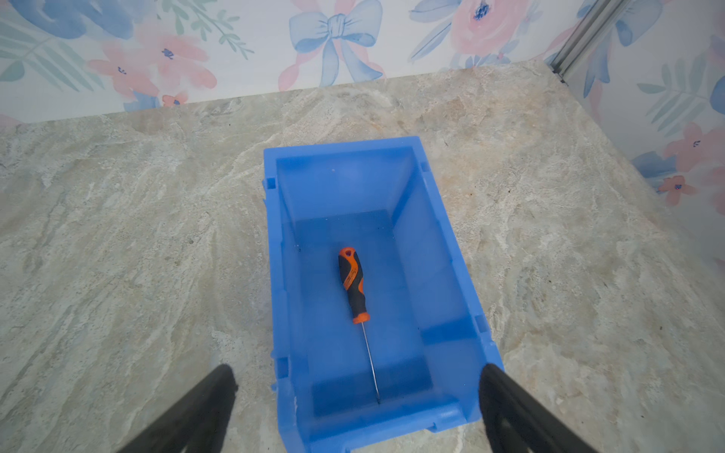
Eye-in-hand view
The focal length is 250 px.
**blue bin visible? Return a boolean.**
True

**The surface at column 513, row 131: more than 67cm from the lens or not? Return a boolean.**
False

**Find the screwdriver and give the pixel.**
column 354, row 284

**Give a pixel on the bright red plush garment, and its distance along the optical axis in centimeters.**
I can't see the bright red plush garment here.

